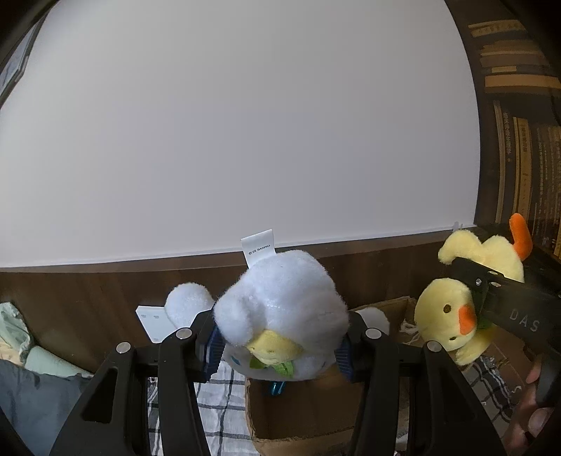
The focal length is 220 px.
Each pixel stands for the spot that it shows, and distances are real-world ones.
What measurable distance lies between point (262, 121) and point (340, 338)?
9.22 inches

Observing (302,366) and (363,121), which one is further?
(363,121)

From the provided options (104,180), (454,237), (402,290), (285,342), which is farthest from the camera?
(402,290)

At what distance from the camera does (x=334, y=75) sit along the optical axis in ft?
0.70

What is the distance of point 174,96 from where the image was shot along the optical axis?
0.649 ft

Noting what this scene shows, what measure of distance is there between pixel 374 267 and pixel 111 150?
38.8 centimetres

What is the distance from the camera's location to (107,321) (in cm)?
24.3

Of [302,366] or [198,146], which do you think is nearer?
[302,366]

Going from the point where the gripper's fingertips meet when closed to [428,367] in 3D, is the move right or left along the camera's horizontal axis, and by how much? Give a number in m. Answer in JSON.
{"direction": "right", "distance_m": 0.056}

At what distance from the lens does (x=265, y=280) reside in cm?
9.3

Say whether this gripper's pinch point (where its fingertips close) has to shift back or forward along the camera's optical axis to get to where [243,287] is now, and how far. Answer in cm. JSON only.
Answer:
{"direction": "back", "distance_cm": 3.6}

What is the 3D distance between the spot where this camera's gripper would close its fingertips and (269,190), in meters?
0.16

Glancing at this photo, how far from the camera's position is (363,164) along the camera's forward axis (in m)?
0.26

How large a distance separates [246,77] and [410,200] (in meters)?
0.29

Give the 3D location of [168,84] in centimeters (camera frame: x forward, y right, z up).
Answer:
(19.0, -13.5, 18.9)

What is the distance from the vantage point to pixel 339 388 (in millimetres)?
242

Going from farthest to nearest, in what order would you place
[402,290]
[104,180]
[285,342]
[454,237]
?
[402,290]
[104,180]
[454,237]
[285,342]

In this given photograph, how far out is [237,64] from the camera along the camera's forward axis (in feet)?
0.64

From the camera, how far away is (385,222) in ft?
0.97

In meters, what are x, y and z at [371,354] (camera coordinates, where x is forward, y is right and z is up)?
(0.071, 0.037, -0.046)

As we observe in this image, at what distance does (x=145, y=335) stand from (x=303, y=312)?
0.975 feet

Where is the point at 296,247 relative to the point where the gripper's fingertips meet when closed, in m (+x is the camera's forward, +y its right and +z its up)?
(0.153, 0.024, 0.023)

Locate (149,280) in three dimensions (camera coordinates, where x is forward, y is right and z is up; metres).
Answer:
(0.233, -0.161, -0.052)

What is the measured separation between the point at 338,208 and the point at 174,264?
228 millimetres

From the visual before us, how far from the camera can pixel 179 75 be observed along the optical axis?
0.617 ft

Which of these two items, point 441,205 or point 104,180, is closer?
point 104,180
